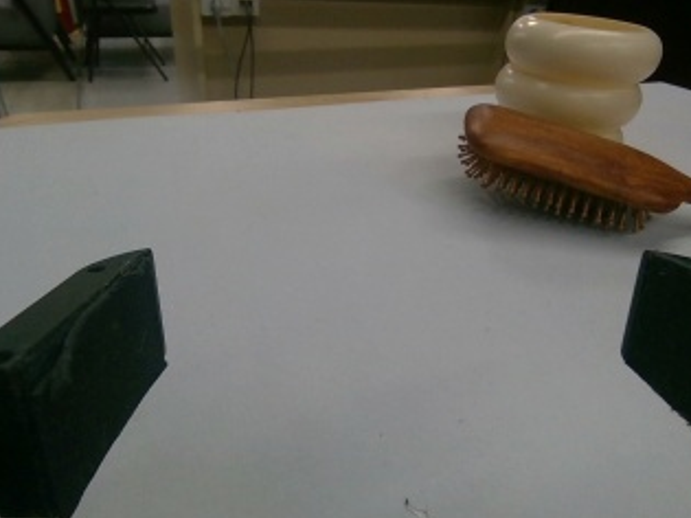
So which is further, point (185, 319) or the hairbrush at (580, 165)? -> hairbrush at (580, 165)
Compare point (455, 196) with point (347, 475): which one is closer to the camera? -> point (347, 475)
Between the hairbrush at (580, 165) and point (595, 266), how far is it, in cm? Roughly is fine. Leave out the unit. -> 6
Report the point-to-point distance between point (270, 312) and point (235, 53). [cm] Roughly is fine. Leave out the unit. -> 147
